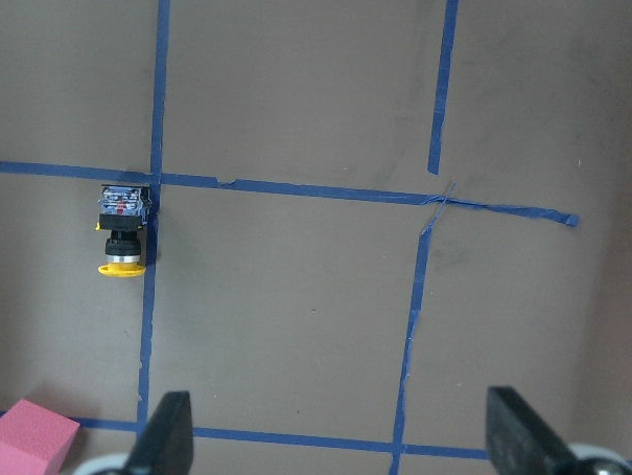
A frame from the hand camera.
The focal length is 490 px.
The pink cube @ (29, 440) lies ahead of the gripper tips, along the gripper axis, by 0.23 m.
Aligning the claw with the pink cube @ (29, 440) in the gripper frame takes 0.24 m left and 0.15 m down.
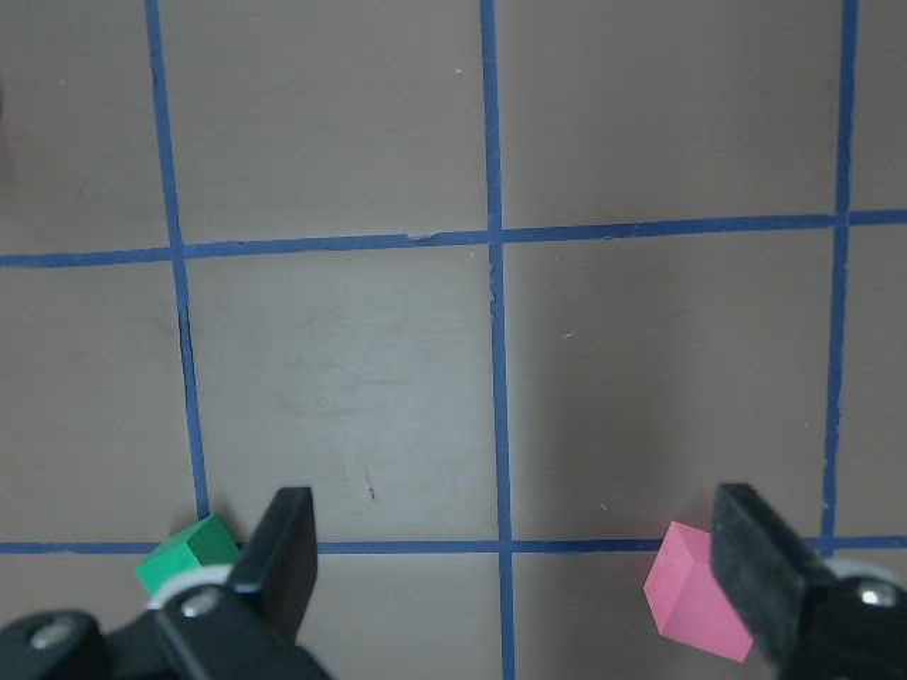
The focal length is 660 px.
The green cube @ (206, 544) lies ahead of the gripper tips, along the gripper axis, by 0.31 m.
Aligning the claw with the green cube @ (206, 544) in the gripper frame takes 0.22 m left and 0.19 m down.
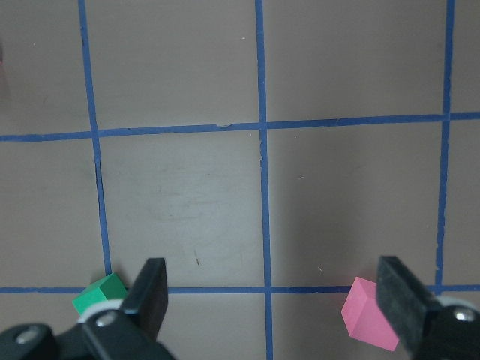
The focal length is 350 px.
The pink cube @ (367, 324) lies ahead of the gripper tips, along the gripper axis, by 0.25 m.
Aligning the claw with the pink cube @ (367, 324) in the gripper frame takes 0.14 m right and 0.20 m down.
